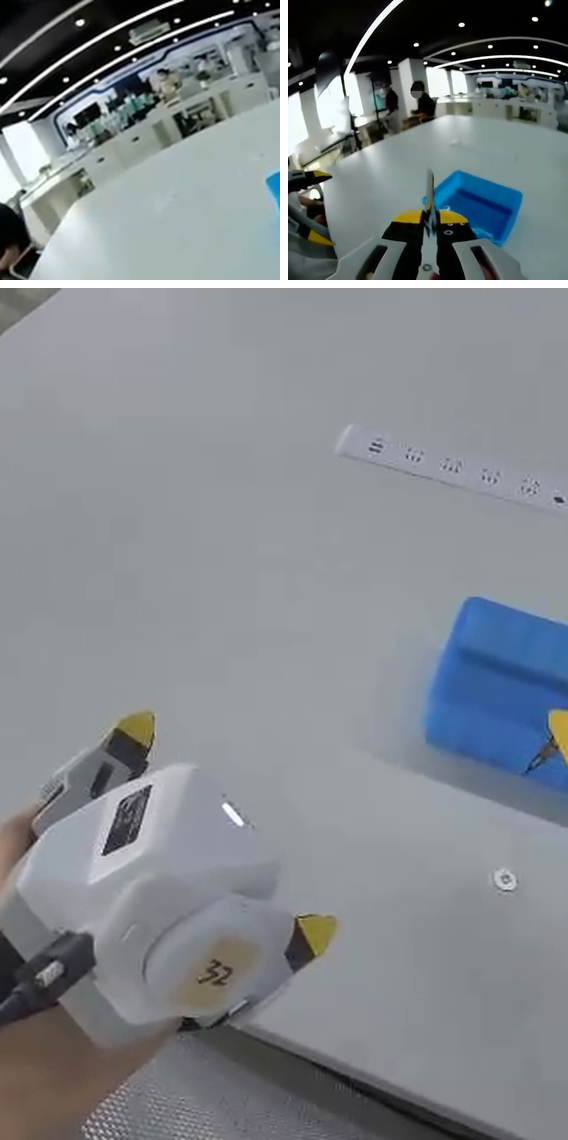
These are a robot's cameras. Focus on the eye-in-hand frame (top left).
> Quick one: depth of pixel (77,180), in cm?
364.4 cm
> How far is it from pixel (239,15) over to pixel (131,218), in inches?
206.7 in
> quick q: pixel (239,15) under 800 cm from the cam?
yes
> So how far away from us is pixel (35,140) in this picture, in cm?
579.8 cm
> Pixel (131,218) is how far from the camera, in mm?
638 mm
